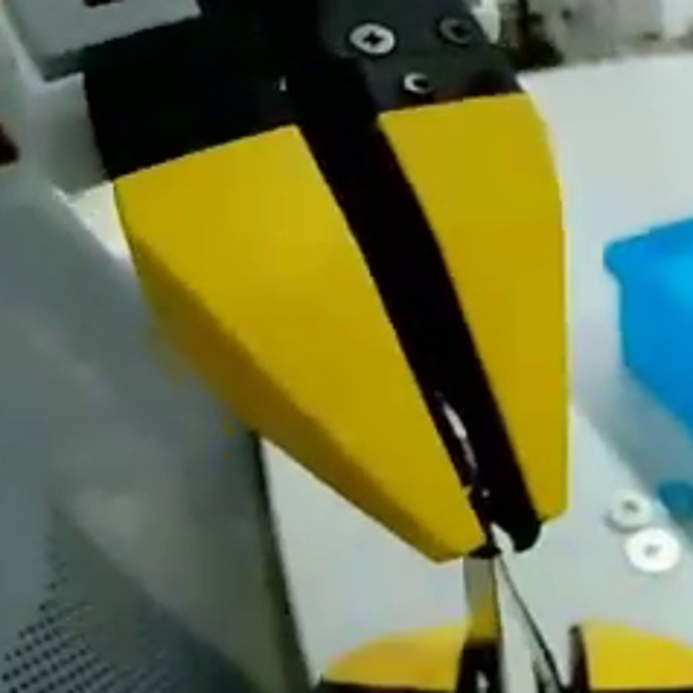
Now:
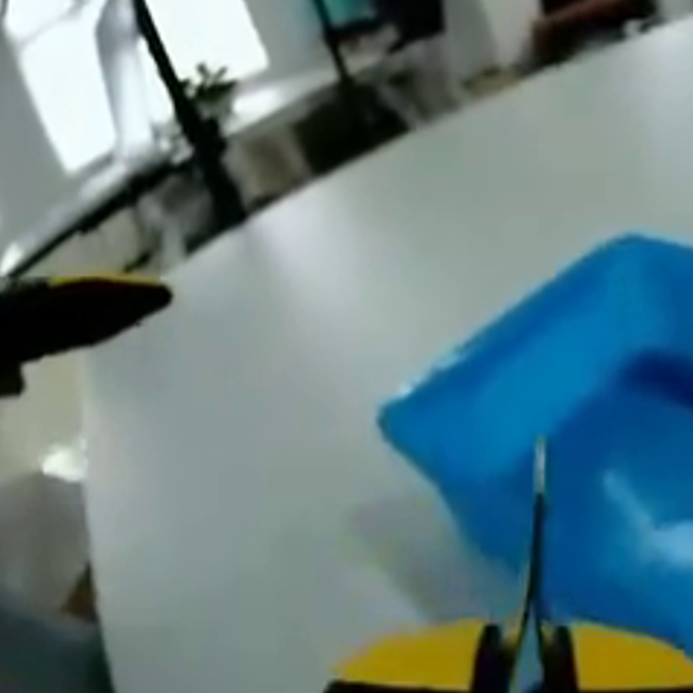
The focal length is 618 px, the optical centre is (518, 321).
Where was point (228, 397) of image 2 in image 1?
hidden
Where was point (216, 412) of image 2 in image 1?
hidden
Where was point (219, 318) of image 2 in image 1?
hidden
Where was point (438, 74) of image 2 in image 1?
[607, 22]
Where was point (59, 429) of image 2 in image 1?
hidden
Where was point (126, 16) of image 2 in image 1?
out of view
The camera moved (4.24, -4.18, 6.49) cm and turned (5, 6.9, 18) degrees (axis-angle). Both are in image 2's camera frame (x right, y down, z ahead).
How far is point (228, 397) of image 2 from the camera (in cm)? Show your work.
In image 1: hidden, so can't triangulate
Depth by eye ~ 33.8 cm
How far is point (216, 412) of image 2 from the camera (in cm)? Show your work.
In image 1: hidden, so can't triangulate
Depth by eye ~ 32.9 cm
